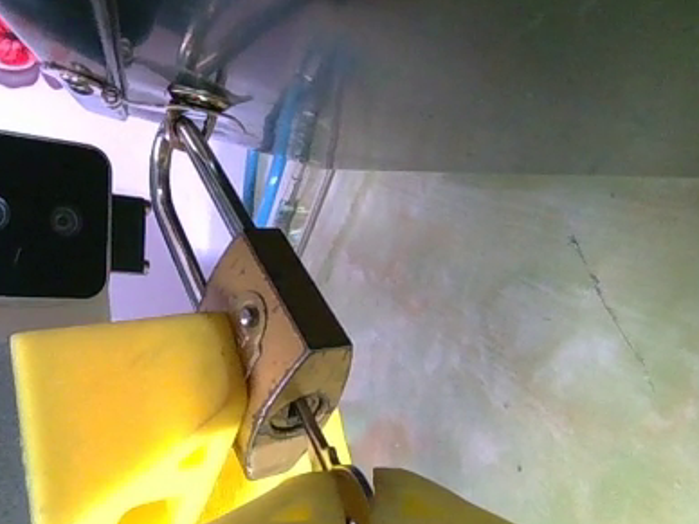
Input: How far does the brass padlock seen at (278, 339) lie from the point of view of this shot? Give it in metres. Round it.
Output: 0.10 m
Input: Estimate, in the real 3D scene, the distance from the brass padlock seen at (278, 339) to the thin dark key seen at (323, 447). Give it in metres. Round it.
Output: 0.02 m
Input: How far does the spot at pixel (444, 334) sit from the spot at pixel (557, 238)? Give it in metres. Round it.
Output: 0.06 m
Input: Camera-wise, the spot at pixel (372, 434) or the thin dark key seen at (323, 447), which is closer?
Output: The thin dark key seen at (323, 447)
